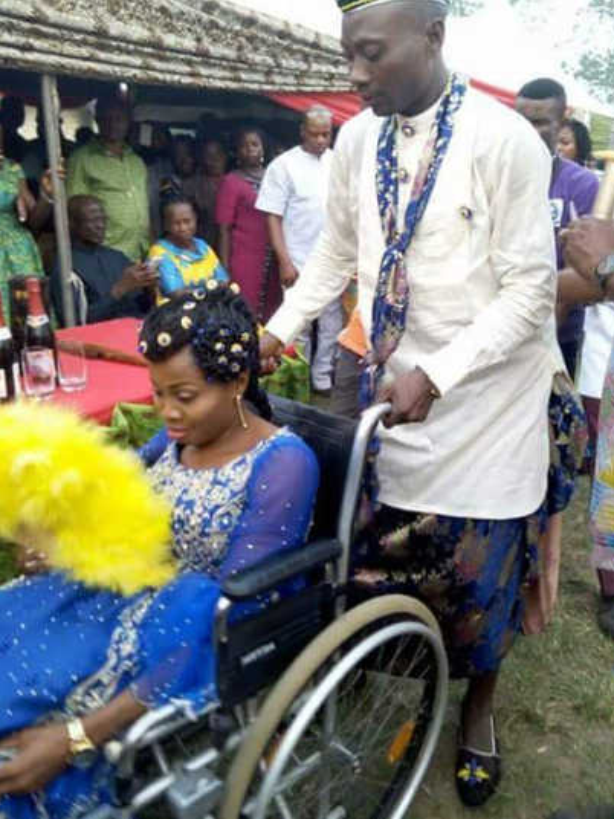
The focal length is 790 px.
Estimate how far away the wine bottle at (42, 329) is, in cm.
268.6
